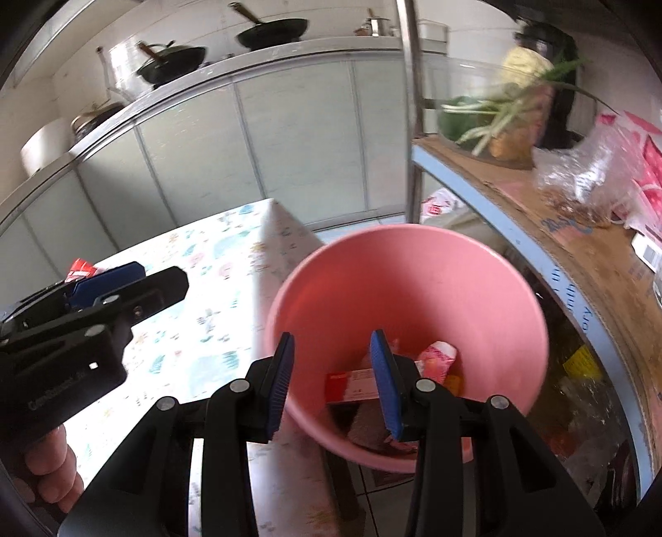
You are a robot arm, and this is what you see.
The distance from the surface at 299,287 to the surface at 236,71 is 0.808 metres.
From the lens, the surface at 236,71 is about 0.584 metres away.
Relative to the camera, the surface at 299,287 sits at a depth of 0.221 metres.
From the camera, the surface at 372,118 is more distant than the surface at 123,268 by 0.659 metres.
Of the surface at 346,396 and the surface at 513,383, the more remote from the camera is the surface at 346,396.
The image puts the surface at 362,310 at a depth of 0.285 metres.
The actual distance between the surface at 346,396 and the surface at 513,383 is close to 0.185 metres.
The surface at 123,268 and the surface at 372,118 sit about 0.902 metres from each other.
